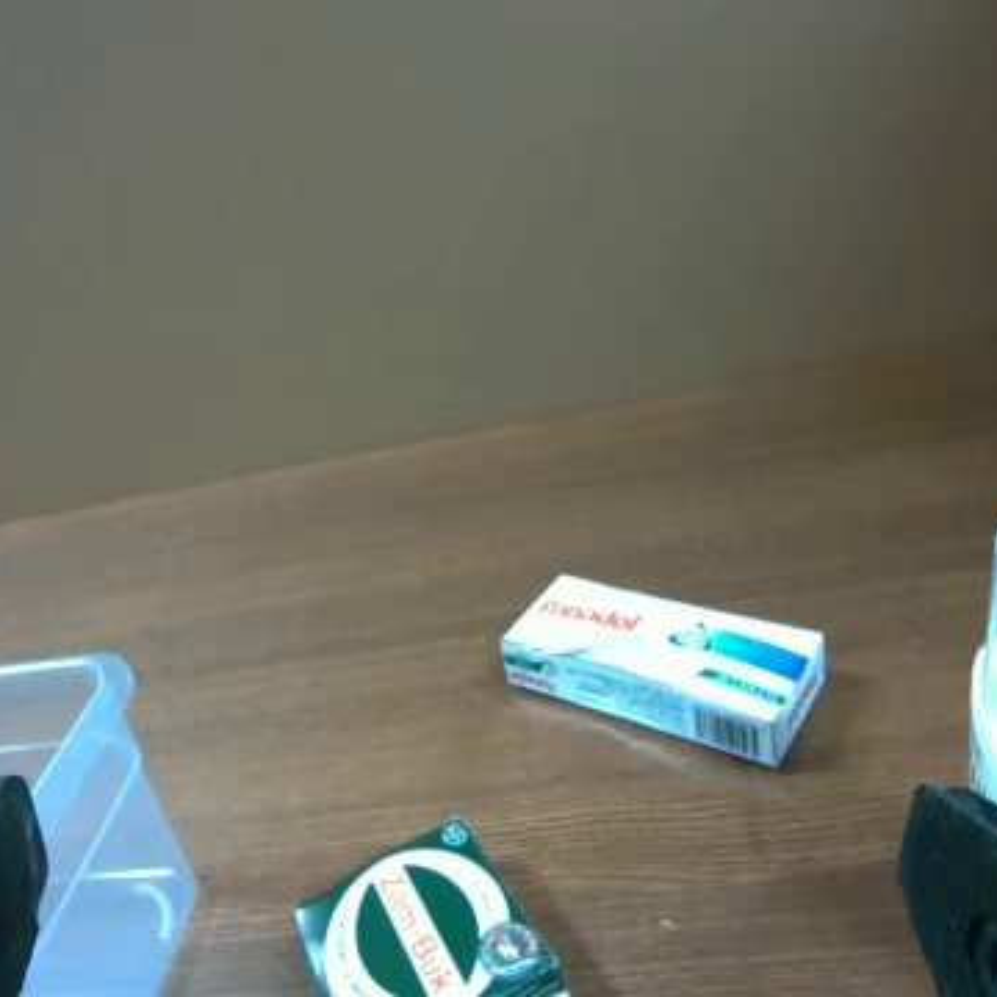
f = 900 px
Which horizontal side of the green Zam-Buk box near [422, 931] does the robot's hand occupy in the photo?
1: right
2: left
1
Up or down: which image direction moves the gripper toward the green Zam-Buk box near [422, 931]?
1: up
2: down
2
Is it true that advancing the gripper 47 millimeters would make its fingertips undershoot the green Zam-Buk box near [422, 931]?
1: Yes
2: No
1
